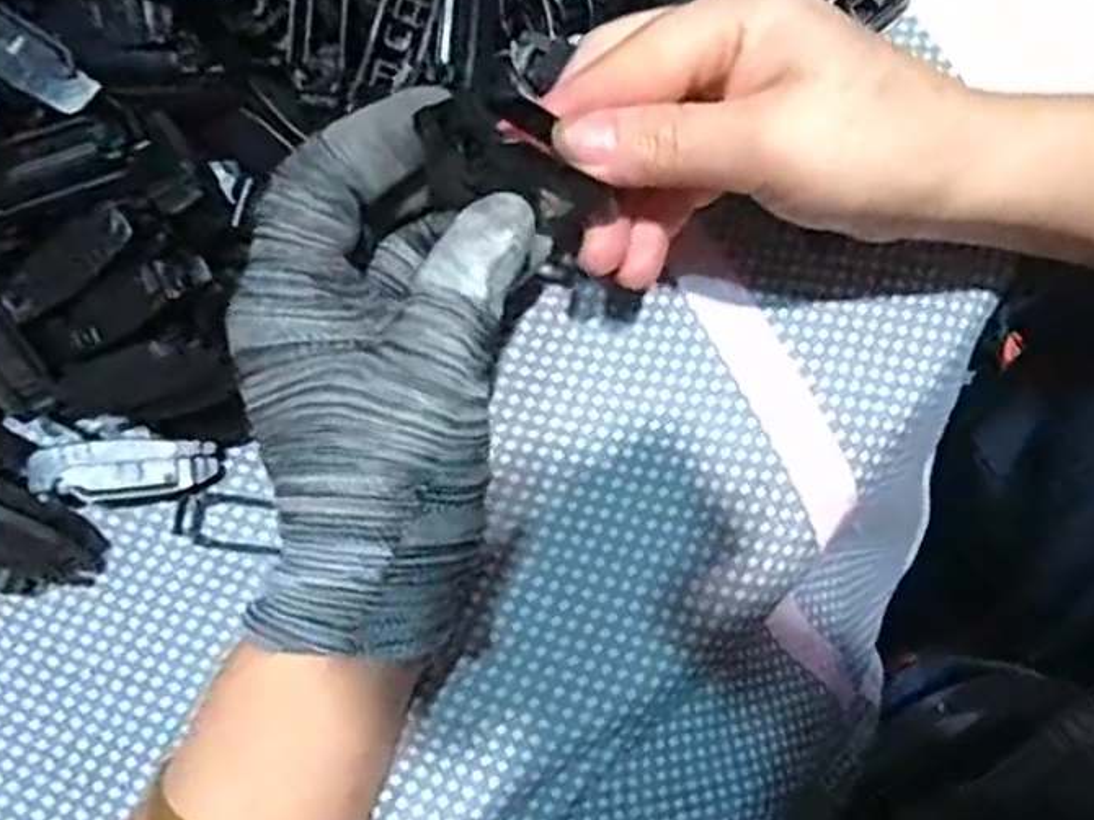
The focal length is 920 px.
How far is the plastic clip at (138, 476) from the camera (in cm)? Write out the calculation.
Endpoints: (26, 471), (223, 471)
Real size ~ 5.9 cm
Size in the image = 223 - 26 = 197 px
Distance from the camera = focal length * real size / size in the image = 920 * 5.9 / 197 = 27.6 cm
